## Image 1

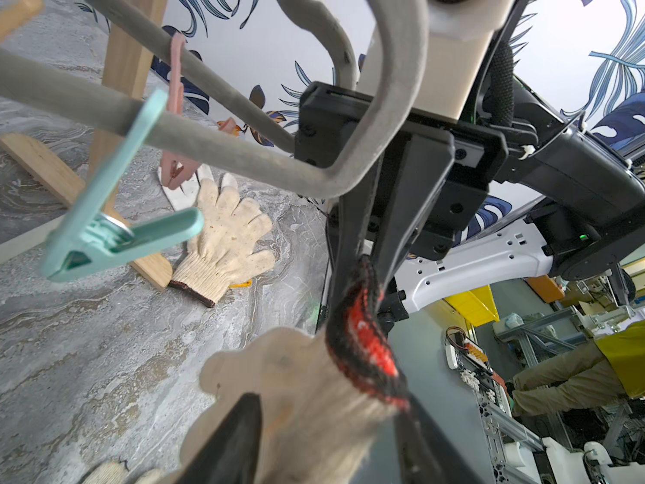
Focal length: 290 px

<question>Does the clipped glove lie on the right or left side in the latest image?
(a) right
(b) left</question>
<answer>(b)</answer>
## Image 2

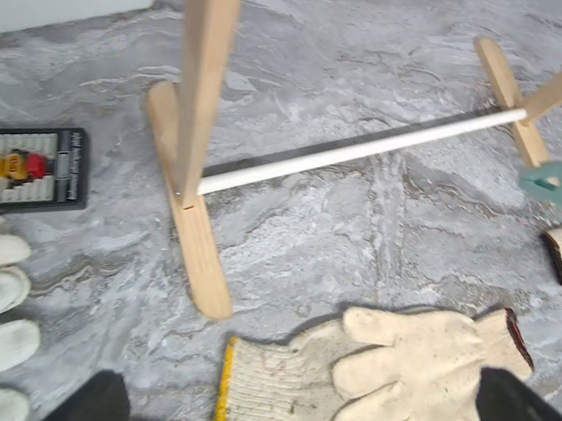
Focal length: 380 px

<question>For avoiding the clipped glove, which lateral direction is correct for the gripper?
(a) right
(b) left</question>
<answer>(b)</answer>
